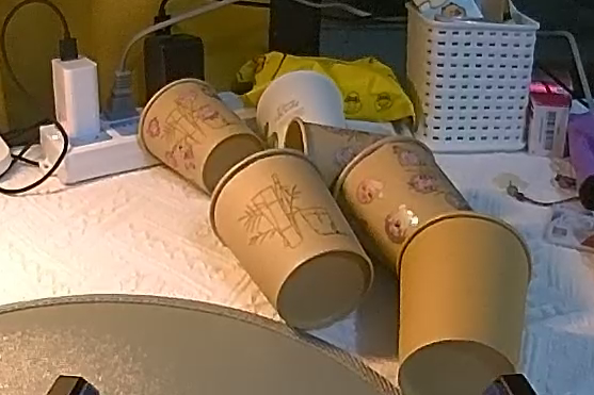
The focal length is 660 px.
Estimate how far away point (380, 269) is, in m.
0.39
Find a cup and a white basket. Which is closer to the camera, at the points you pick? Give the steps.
Cup: at (277, 220), depth ≈ 33.7 cm
White basket: at (467, 71), depth ≈ 52.9 cm
Compare the depths: 33.7 < 52.9
Answer: cup
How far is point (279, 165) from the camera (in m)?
0.37
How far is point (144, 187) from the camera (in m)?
0.49
